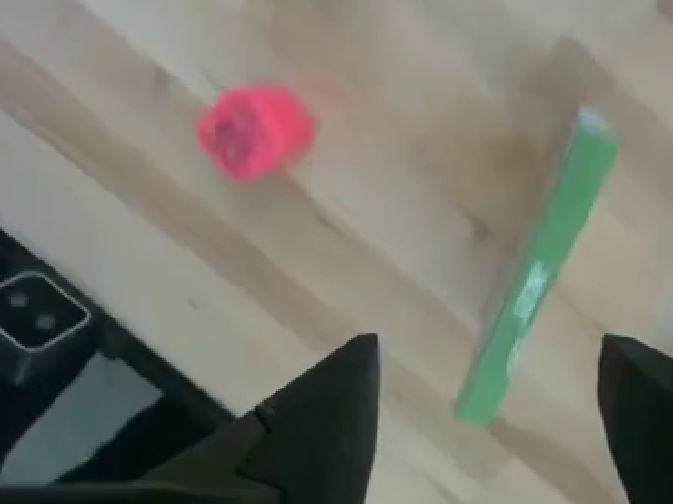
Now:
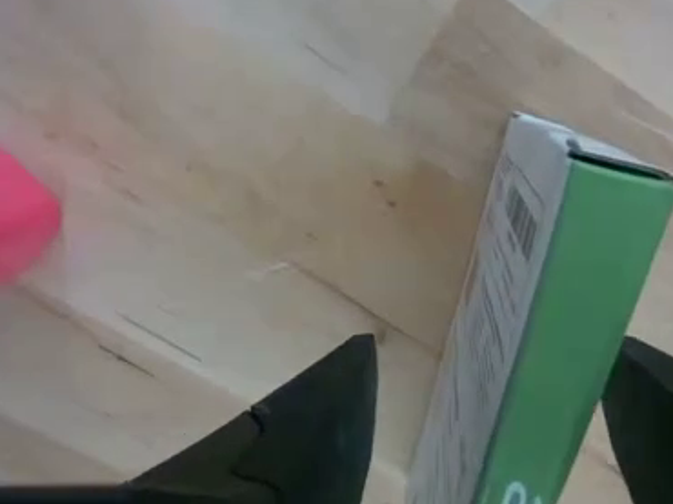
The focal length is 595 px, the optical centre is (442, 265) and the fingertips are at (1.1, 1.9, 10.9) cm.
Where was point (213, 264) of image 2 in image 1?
[391, 176]
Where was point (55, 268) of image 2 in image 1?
[306, 165]
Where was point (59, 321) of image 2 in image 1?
[298, 196]
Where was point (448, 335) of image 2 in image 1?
[518, 240]
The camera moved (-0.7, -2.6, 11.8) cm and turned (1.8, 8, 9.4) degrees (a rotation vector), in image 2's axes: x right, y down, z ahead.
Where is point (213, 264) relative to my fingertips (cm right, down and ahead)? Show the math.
In image 1: (391, 176)
Lens distortion: small
With the camera's turn undone = (391, 176) rotated by (-1.8, -8, -9.4) degrees = (294, 210)
Parallax in x = 294 − 213 = 81 px
Pixels from centre = 294 − 442 = -148 px
Depth = (focal length × move right − pixels from centre × move ahead) ÷ parallax = (595 × (-0.7) − (-148) × 11.8) ÷ 81 = (-416.5 − (-1746.4)) ÷ 81 = 1329.9 ÷ 81 = 16.4 cm
Right of the camera = (x − centre x) × depth ÷ focal length = (213 − 442) × 16.4 ÷ 595 = -6.3 cm
Down from the camera = (y − centre y) × depth ÷ focal length = (264 − 265) × 16.4 ÷ 595 = 0.0 cm
Offset = (right, down, depth) − fingertips = (-6.3, 0.0, 16.4) − (1.1, 1.9, 10.9) = (-7.4, -1.9, 5.5) cm
Between the fingers? no
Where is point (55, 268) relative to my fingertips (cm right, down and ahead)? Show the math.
In image 1: (306, 165)
Lens distortion: small
With the camera's turn undone = (306, 165) rotated by (-1.8, -8, -9.4) degrees = (202, 211)
Parallax in x = 202 − 55 = 147 px
Pixels from centre = 202 − 442 = -240 px
Depth = (focal length × move right − pixels from centre × move ahead) ÷ parallax = (595 × (-0.7) − (-240) × 11.8) ÷ 147 = (-416.5 − (-2832)) ÷ 147 = 2415.5 ÷ 147 = 16.4 cm
Right of the camera = (x − centre x) × depth ÷ focal length = (55 − 442) × 16.4 ÷ 595 = -10.7 cm
Down from the camera = (y − centre y) × depth ÷ focal length = (268 − 265) × 16.4 ÷ 595 = 0.1 cm
Offset = (right, down, depth) − fingertips = (-10.7, 0.1, 16.4) − (1.1, 1.9, 10.9) = (-11.8, -1.8, 5.5) cm
Between the fingers? no
